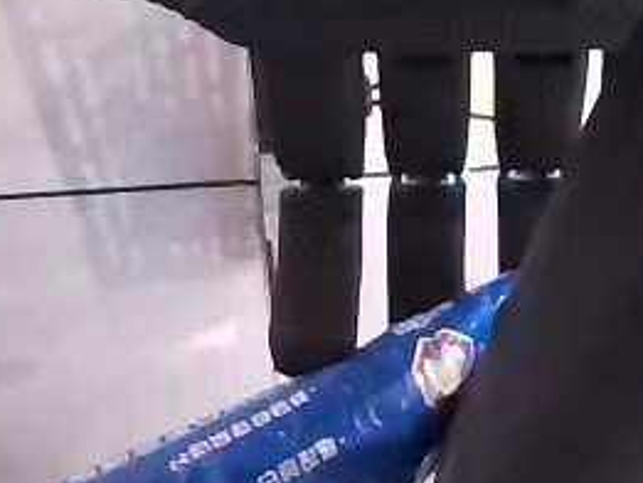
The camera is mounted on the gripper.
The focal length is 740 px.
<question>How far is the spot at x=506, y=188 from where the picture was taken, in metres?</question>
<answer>0.134 m</answer>
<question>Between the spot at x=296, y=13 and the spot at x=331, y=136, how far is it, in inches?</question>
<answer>1.7 in</answer>
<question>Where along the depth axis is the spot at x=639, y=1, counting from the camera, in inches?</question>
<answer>2.8 in</answer>
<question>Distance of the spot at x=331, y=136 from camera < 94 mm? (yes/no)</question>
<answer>no</answer>
